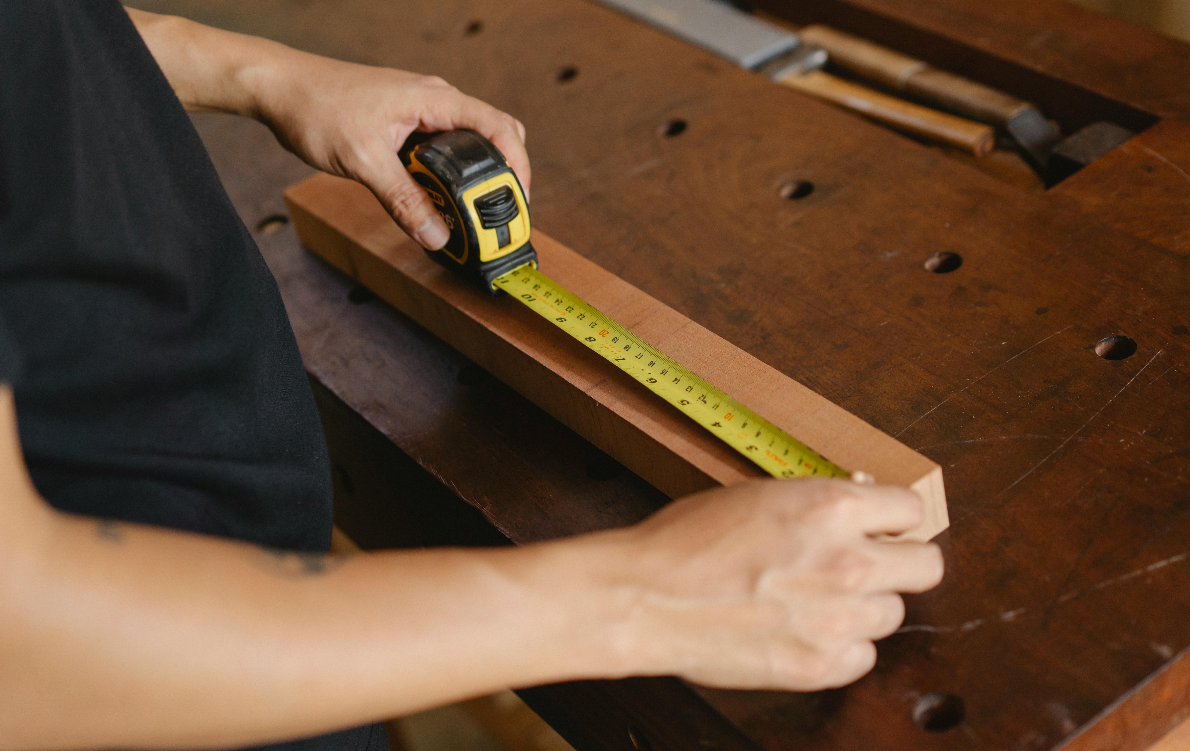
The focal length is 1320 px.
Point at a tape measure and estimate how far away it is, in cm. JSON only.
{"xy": [519, 276], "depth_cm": 65.3}
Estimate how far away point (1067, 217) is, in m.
0.67
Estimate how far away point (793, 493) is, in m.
0.49
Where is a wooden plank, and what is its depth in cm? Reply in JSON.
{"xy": [586, 375], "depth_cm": 60.6}
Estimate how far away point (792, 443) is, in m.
0.55
